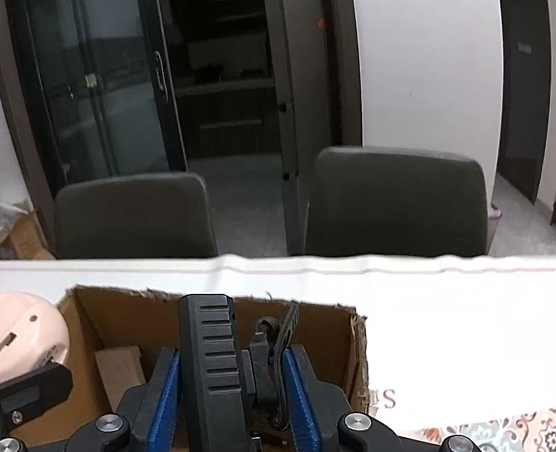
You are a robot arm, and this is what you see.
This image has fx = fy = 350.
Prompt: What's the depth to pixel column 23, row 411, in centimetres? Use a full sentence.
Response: The estimated depth of pixel column 23, row 411 from the camera is 8.8 centimetres.

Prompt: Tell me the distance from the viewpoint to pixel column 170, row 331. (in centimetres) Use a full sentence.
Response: In camera coordinates, pixel column 170, row 331 has a depth of 25.5 centimetres.

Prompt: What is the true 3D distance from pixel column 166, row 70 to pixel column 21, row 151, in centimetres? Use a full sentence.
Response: A straight line from pixel column 166, row 70 to pixel column 21, row 151 would be 81.2 centimetres long.

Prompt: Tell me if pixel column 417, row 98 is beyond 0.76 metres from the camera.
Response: yes

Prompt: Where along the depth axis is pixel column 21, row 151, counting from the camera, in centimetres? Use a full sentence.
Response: The range from the camera to pixel column 21, row 151 is 132.8 centimetres.

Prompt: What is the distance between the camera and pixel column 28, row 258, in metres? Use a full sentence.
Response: In camera coordinates, pixel column 28, row 258 has a depth of 1.447 metres.

